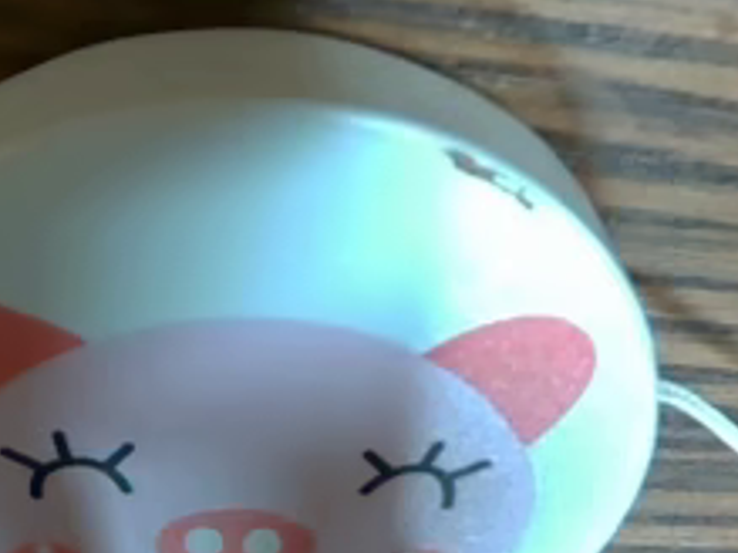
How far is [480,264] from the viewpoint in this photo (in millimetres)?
55

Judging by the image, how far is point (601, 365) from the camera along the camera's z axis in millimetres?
60

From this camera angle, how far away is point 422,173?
5.2 centimetres

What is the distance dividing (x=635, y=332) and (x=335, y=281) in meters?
0.017

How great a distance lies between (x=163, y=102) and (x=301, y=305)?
0.012 meters

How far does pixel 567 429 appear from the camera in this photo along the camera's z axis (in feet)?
0.204

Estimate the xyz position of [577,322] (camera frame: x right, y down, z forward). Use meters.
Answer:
(0.011, 0.002, 0.058)

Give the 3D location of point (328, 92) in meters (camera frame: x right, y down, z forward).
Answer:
(-0.002, -0.009, 0.052)

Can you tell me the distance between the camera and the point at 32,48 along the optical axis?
0.184ft

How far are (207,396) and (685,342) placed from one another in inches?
1.35

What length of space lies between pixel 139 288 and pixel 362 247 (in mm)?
11

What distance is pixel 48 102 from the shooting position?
0.052m

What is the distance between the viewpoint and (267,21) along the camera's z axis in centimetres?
5.7

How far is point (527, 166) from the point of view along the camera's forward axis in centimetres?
5.6

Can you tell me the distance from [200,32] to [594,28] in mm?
21

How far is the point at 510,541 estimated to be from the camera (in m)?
0.067

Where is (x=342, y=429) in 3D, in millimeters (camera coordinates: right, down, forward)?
(-2, 8, 60)
